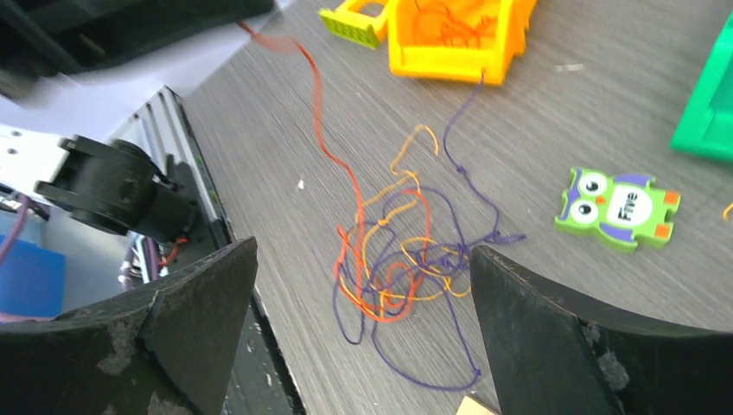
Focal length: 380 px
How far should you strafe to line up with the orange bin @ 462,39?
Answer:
Right by 10.4 centimetres.
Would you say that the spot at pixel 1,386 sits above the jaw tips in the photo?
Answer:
No.
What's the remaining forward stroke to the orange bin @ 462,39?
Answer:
31.8 centimetres.
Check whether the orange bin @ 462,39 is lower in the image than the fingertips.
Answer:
No.
